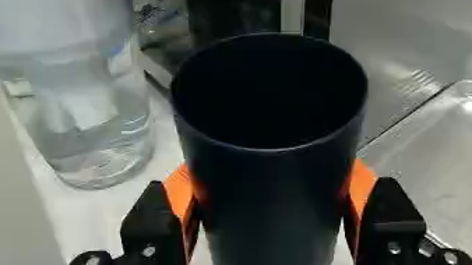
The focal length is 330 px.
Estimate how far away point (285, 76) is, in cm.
16.8
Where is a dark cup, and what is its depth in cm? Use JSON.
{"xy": [270, 105], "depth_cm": 17.6}
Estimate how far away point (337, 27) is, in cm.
24.9
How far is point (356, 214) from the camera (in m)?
0.143
